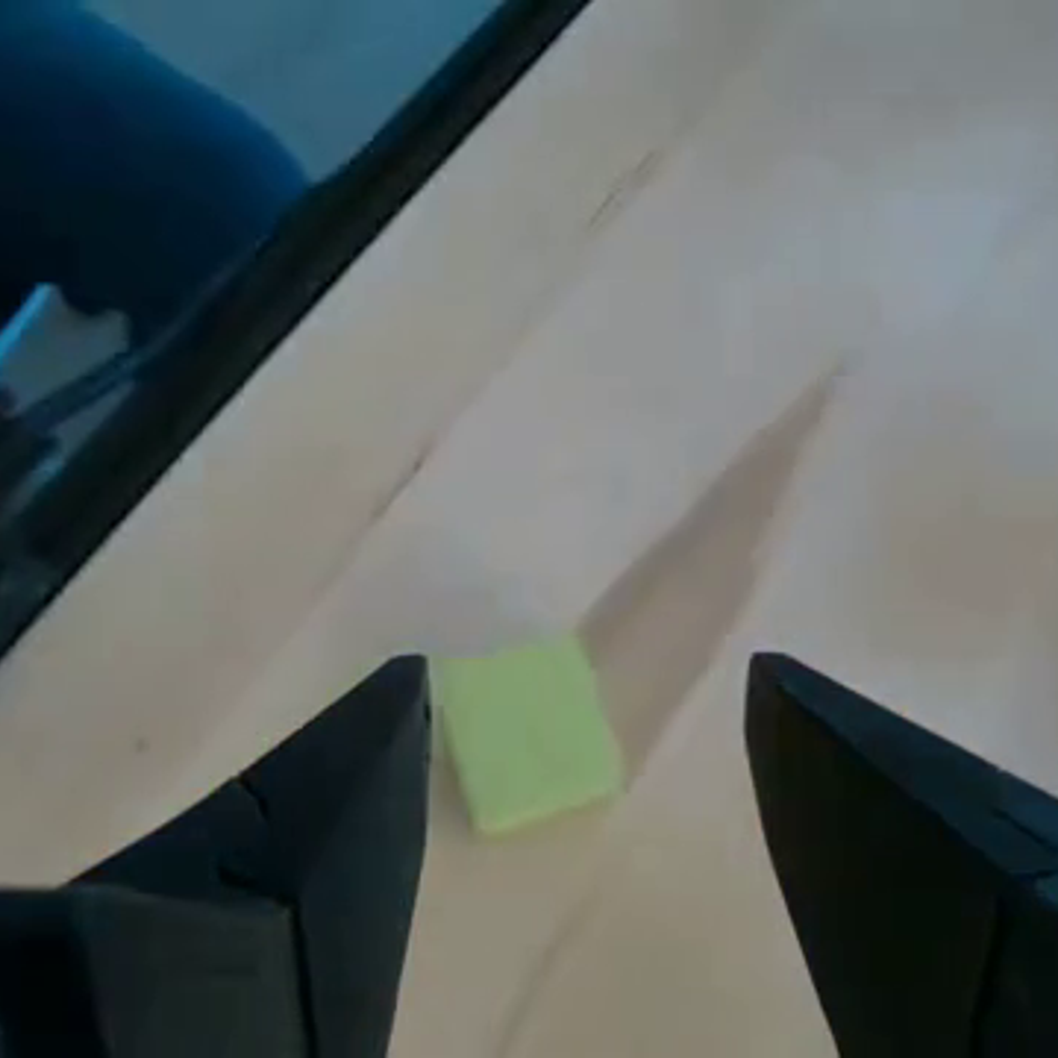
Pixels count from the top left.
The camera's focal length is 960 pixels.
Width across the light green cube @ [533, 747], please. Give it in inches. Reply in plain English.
The estimated width of the light green cube @ [533, 747] is 1.2 in.

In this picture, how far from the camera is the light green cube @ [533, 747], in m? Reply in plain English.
From the lens, the light green cube @ [533, 747] is about 0.178 m away.

